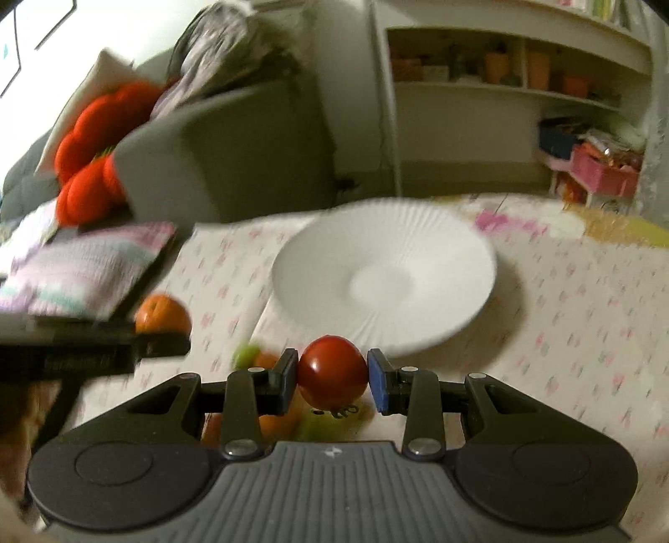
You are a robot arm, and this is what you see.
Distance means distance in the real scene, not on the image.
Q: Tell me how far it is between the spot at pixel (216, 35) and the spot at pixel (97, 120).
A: roughly 0.365 metres
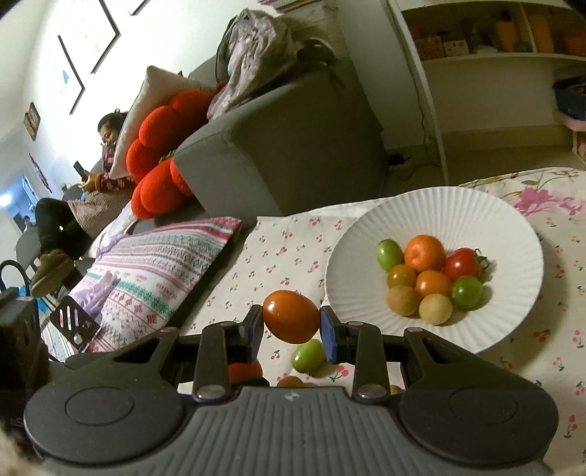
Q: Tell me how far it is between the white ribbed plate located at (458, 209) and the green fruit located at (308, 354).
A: roughly 0.221 metres
